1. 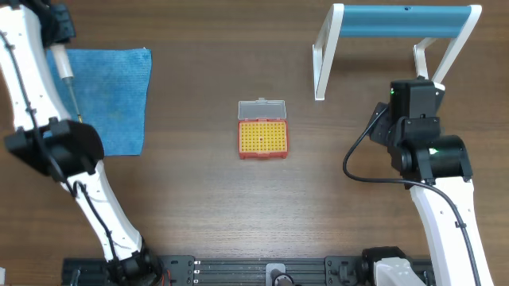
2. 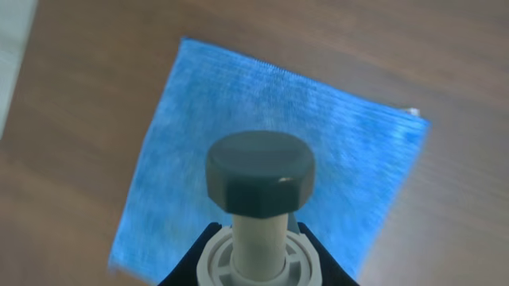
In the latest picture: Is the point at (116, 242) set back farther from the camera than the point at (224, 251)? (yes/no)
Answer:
yes
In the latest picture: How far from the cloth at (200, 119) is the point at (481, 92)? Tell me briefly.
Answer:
Straight line: 30.7 cm.
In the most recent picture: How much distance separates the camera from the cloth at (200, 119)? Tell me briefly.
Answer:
The cloth at (200, 119) sits about 30.5 cm away.
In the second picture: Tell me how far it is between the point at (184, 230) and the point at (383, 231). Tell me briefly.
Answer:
Best guess: 23.2 cm.
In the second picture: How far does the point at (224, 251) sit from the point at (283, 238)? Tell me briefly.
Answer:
2.0 cm or so.
